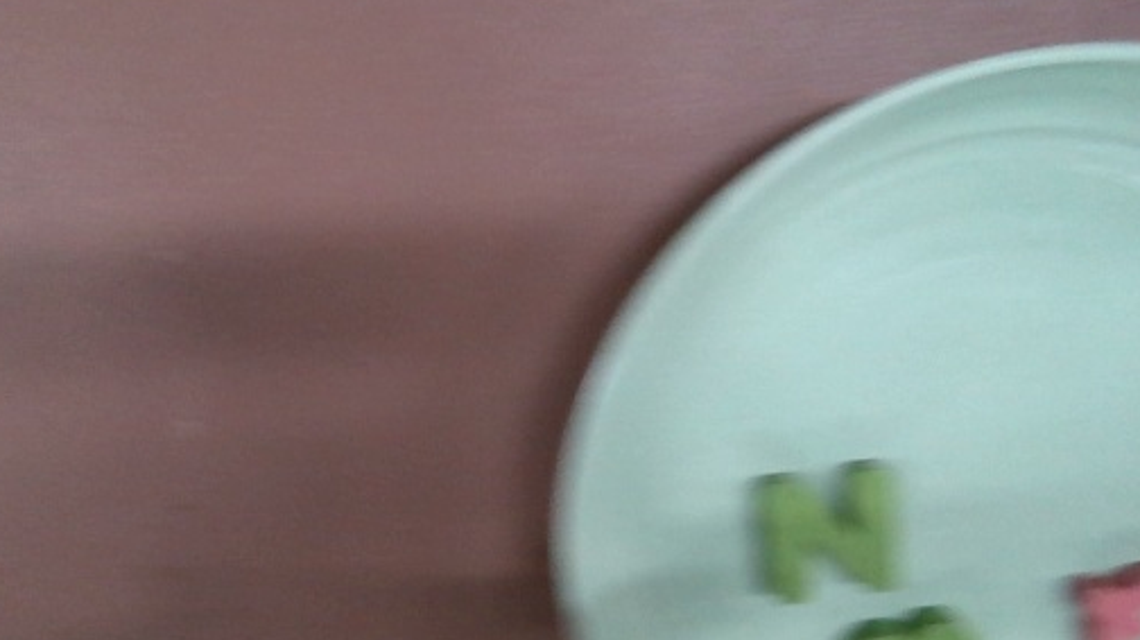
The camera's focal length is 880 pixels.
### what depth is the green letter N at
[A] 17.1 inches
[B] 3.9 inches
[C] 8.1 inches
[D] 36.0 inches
[C] 8.1 inches

